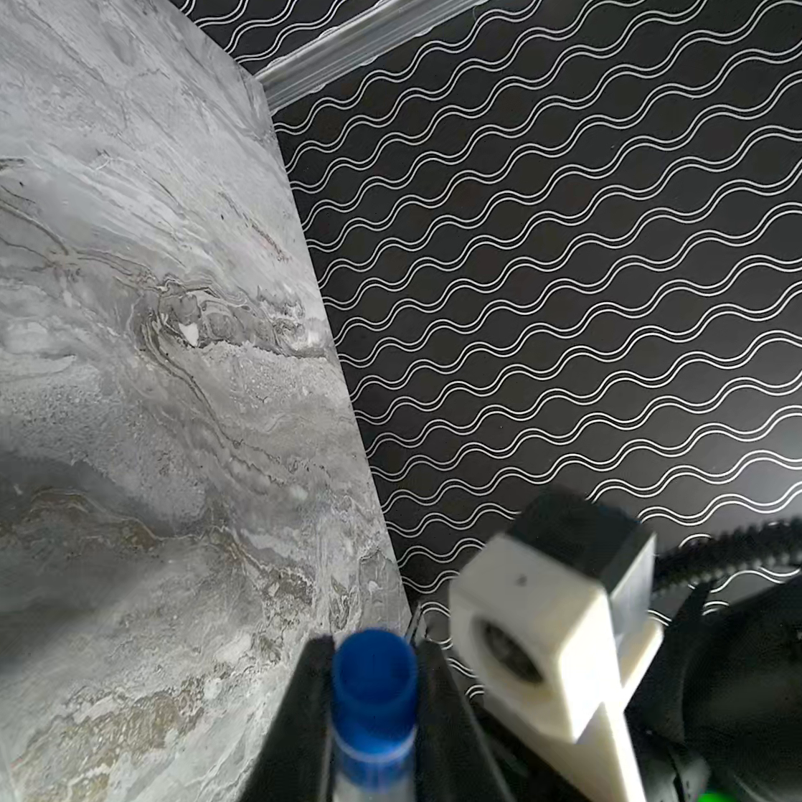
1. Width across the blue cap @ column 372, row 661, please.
0.5 in or so.
